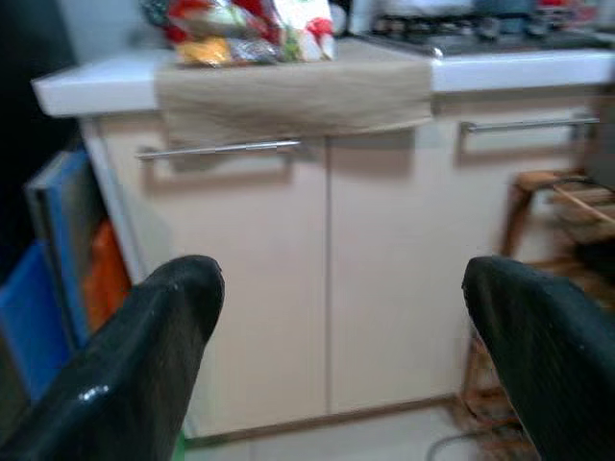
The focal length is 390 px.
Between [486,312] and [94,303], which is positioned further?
[94,303]

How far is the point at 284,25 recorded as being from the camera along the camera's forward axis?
501 millimetres

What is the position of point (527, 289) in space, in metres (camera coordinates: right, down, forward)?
(0.042, 0.011, 0.075)

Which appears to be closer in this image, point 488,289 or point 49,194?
point 488,289

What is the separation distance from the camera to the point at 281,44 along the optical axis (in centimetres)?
50.4

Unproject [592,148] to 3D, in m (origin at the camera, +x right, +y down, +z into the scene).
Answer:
(0.393, -0.115, 0.547)

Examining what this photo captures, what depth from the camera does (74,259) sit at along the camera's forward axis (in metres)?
0.474

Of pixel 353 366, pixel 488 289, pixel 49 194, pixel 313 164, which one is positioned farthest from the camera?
pixel 353 366

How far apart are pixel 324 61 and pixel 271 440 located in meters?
0.748

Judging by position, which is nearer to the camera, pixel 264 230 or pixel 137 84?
pixel 137 84

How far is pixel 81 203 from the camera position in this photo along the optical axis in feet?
1.604

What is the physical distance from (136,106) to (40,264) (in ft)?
0.745

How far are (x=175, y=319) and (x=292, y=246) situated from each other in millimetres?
539

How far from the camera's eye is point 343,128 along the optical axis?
20.28 inches

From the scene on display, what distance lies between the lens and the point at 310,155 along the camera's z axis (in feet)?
1.775

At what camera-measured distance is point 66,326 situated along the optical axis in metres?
0.492

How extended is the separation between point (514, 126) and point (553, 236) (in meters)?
0.196

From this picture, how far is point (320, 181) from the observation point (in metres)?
0.562

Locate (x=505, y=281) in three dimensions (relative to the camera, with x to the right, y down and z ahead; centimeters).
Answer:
(4.1, 1.1, 8.3)

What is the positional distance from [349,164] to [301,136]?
3.17 inches

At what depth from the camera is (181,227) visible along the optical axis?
22.21 inches

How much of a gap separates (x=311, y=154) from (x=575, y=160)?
389 mm

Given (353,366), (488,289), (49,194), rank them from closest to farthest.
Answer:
(488,289), (49,194), (353,366)
